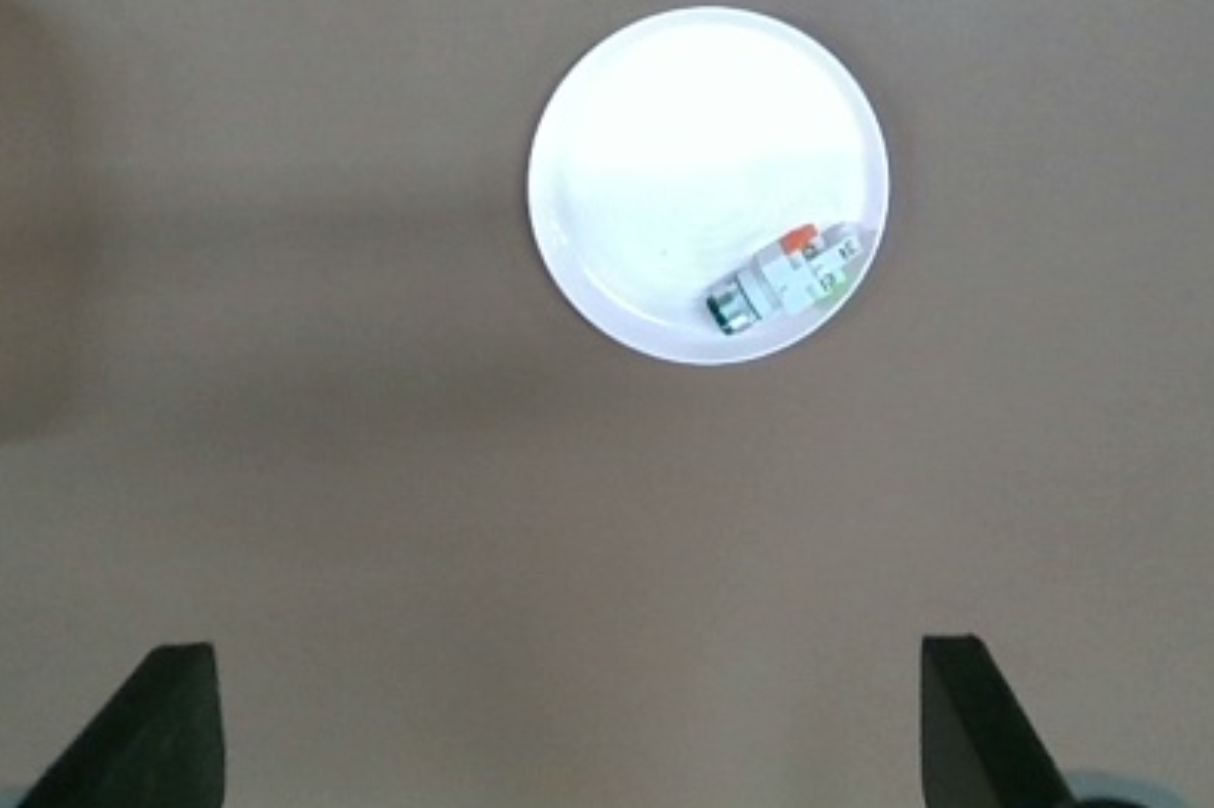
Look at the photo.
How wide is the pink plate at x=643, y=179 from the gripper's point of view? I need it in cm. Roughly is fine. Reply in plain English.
The pink plate at x=643, y=179 is approximately 19 cm in width.
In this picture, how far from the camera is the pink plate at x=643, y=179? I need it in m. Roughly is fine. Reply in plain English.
The pink plate at x=643, y=179 lies at roughly 0.62 m from the camera.
